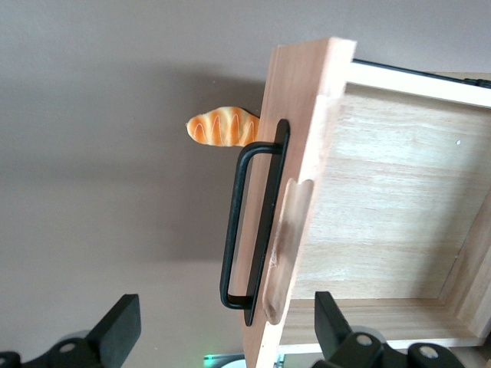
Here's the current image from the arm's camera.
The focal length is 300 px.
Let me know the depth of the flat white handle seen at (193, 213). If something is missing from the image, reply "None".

None

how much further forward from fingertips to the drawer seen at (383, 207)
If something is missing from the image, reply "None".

185 mm.

